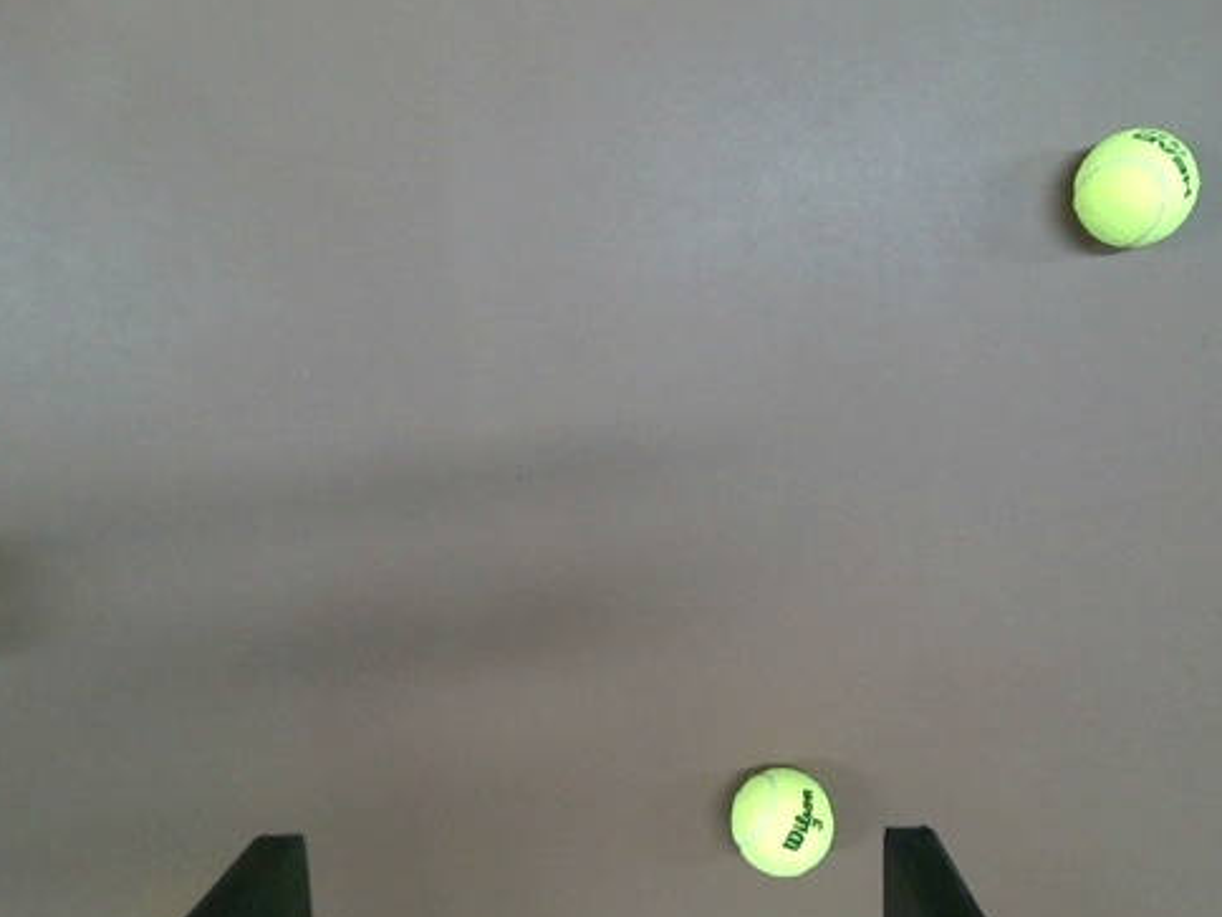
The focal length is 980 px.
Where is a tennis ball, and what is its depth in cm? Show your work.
Position in the image: (1137, 188)
Endpoints: (1136, 130), (1136, 246)
Size in pixels = 246 - 130 = 116 px
Real size ≈ 6.4 cm
Distance = focal length × real size / size in pixels = 980 × 6.4 / 116 = 54.1 cm
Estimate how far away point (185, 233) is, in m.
0.615
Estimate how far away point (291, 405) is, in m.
0.637
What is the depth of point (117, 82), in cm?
59.7
